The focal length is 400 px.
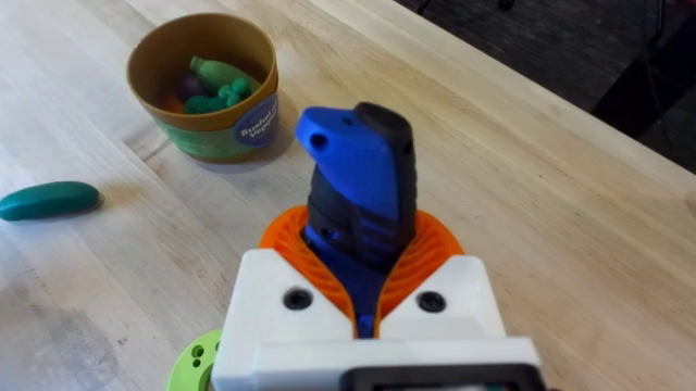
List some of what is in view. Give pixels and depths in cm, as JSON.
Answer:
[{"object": "tan bucket", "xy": [207, 129], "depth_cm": 37.0}, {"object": "blue screwdriver", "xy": [359, 173], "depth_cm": 14.3}, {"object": "green vegetable", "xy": [49, 200], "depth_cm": 37.9}]

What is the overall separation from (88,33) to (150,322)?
40.1 cm

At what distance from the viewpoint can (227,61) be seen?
1.453 feet

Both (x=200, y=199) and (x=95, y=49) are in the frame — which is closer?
(x=200, y=199)

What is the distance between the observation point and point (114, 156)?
0.435m

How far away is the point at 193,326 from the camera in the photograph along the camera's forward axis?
1.169ft

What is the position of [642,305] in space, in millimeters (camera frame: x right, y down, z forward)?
(282, 113, 387)

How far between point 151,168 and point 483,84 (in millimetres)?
410

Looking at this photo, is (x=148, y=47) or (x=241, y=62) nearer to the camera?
(x=148, y=47)

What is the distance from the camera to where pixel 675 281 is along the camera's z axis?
0.400 m

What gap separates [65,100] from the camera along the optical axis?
18.43 inches

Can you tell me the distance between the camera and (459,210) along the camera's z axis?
1.394 feet

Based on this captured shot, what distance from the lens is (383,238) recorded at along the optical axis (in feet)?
0.503

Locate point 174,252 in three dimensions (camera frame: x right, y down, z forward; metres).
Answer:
(-0.173, 0.061, 0.387)

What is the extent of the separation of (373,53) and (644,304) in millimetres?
414

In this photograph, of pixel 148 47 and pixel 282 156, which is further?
pixel 282 156

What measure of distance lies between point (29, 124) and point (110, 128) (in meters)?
0.091

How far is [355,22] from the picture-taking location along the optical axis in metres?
0.552
